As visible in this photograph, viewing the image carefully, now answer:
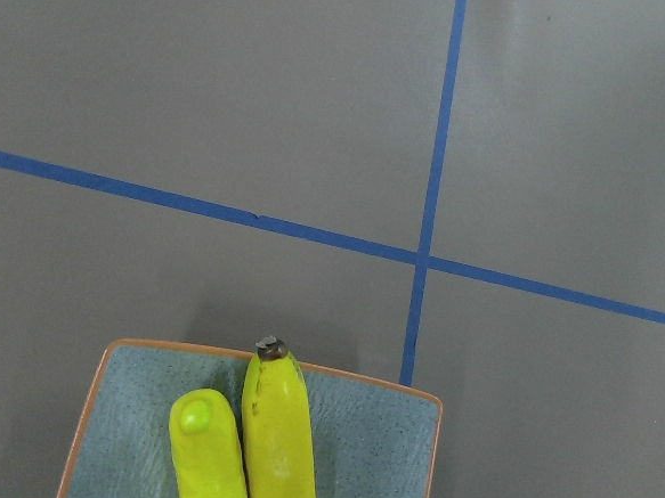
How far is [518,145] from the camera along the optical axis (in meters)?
0.460

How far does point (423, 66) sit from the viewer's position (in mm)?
439

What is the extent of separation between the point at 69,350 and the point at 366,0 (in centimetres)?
34.2

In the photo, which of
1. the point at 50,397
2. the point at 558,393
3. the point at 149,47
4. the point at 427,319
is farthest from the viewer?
the point at 558,393

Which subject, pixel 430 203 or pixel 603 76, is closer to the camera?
pixel 430 203

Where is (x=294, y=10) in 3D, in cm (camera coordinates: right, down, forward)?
(-2.9, -18.3, 40.9)

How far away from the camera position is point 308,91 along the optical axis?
0.405m

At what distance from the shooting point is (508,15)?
0.473 m

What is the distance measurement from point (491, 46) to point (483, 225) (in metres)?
0.160

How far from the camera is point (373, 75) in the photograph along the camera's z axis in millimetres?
424

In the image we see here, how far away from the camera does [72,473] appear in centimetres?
27.4

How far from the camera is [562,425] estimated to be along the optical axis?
442mm

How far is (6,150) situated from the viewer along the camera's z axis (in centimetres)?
33.7

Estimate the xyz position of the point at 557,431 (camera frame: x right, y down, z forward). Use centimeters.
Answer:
(18.8, 15.3, 43.9)

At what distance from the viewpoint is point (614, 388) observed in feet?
1.517

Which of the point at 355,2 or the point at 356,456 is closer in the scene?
the point at 356,456

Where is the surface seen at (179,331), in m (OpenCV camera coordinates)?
(-0.103, 0.055, 0.356)

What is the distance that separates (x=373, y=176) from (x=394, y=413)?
180mm

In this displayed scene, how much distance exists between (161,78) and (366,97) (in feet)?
0.505

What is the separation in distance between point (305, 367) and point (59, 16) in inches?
11.17

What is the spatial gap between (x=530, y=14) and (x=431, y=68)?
123 mm

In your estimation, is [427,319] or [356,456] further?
[427,319]

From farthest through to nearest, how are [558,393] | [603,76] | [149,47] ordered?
1. [603,76]
2. [558,393]
3. [149,47]
